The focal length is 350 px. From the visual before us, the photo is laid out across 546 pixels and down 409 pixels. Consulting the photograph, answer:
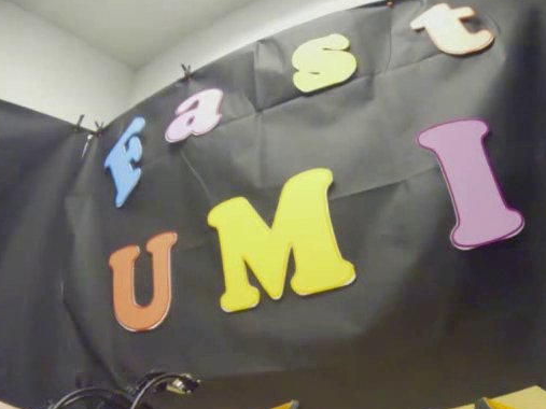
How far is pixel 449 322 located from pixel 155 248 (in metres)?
0.846

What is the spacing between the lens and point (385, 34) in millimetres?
966

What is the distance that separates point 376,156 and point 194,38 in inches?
83.50

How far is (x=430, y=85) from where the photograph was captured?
79.4 centimetres

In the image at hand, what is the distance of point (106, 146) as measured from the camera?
4.842 ft

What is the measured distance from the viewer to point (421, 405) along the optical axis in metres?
0.521

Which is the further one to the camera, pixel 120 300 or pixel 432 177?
pixel 120 300

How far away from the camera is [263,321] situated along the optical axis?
743mm

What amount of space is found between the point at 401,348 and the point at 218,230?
568 millimetres

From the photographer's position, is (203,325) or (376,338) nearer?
(376,338)

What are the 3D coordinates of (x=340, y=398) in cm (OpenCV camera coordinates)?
(11.3, 44.9, 59.5)

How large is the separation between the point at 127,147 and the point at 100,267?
54.7cm

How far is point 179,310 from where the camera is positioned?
2.866 ft

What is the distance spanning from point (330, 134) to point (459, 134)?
0.337m

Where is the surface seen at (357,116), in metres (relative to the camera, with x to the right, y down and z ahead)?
(0.206, -0.267, 0.870)

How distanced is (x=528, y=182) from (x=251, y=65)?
1.015 metres

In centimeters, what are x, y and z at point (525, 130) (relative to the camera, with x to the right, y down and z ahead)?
(53.7, -21.5, 60.5)

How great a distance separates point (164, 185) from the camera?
1121 mm

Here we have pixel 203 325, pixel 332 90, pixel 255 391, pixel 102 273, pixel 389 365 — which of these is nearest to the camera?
pixel 389 365

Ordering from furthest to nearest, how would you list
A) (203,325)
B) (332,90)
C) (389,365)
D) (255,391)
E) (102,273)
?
(102,273)
(332,90)
(203,325)
(255,391)
(389,365)

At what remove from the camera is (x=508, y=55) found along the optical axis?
67.6cm

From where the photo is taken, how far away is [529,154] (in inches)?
23.03

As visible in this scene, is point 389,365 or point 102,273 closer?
point 389,365
